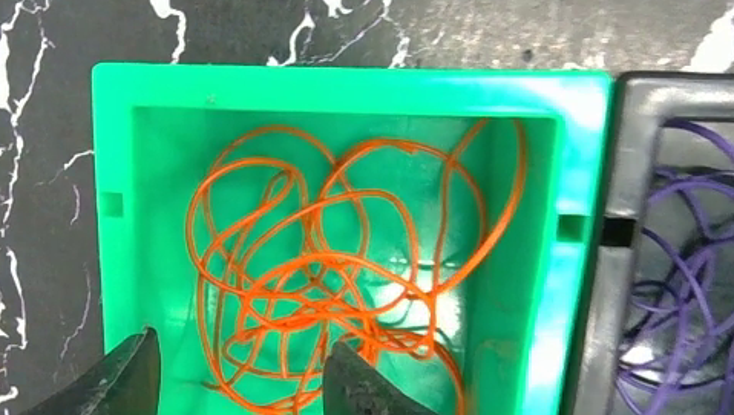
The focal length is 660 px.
depth at the surface at 74,405 (cm) ... 9
the surface at 268,31 range from camera (cm) ... 23
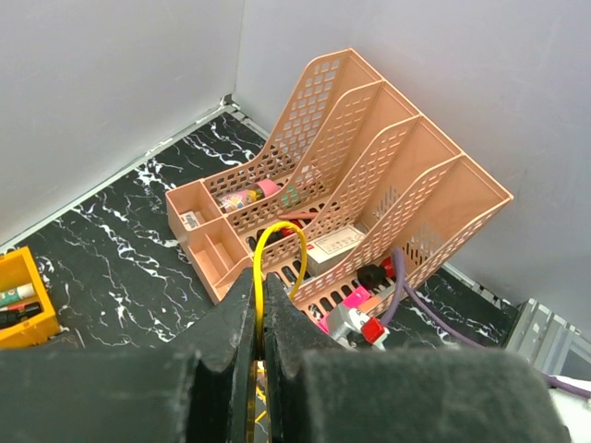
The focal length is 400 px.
depth at the surface at 560,381 (cm) ... 40
the surface at 491,343 range from camera (cm) ... 70
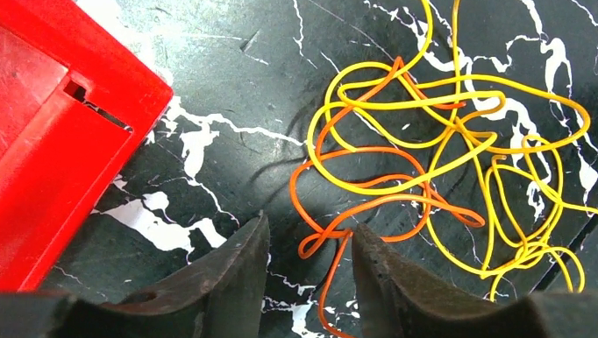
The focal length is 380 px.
depth at the surface at 410,56 (cm) ... 16
the surface at 22,200 range from camera (cm) ... 9
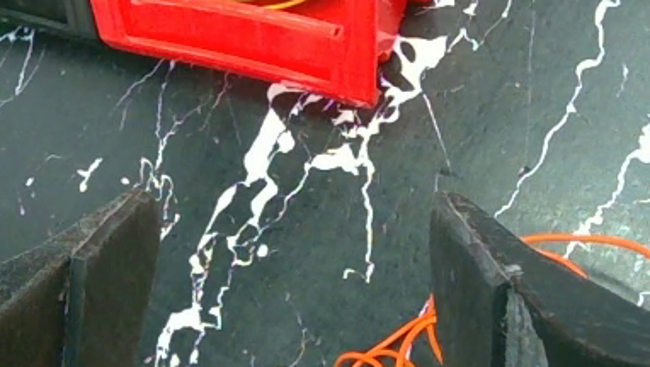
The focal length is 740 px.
depth at the surface at 550,158 (cm) ... 26
the surface at 354,345 range from camera (cm) ... 26
